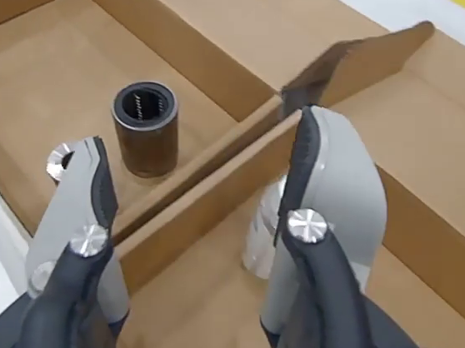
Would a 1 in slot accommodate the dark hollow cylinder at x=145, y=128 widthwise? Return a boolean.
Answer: False
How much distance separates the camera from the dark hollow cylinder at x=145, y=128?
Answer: That's 30.0 cm.
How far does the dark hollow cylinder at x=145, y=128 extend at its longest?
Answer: It measures roughly 8.3 cm.
